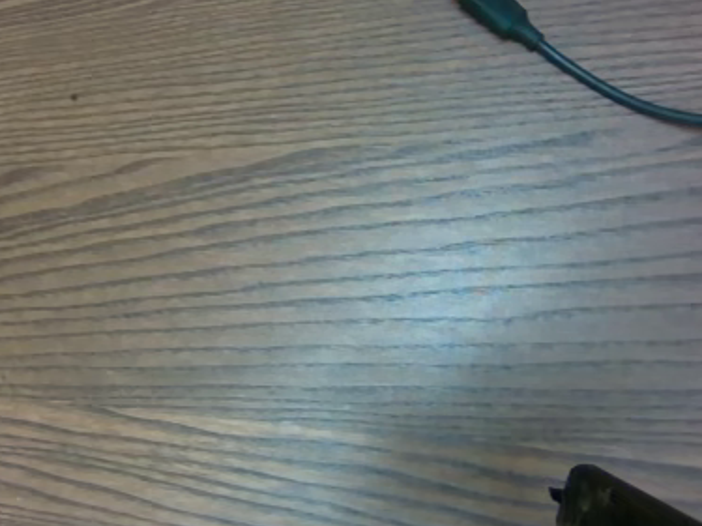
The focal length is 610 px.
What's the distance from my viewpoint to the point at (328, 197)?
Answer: 26.7 cm.
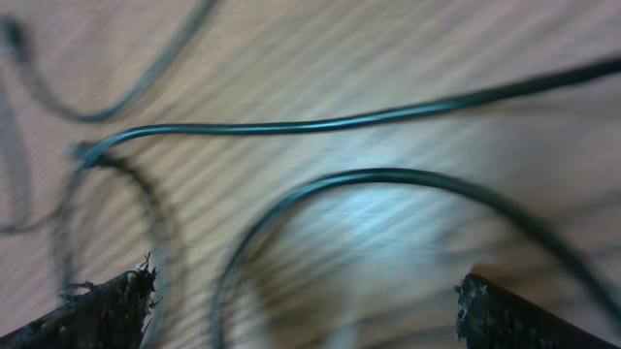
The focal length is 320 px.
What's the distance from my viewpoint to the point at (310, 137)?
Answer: 13.3 cm.
